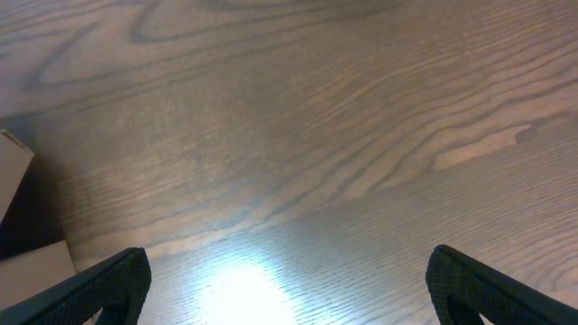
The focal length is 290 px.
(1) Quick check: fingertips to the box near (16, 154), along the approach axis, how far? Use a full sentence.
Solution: Depth-wise, along the approach, the box near (16, 154) lies in front of the fingers by 8.6 in.
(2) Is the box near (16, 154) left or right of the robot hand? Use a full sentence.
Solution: Relative to my fingers, the box near (16, 154) is on my left.
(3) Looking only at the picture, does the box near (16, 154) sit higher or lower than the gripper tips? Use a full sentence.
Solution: In the picture, the box near (16, 154) appears higher than the gripper tips.
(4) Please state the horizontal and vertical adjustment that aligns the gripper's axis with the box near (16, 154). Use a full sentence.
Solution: The alignment correction needed for the box near (16, 154) in the tool frame is 11.7 in to the left and 2.1 in down.
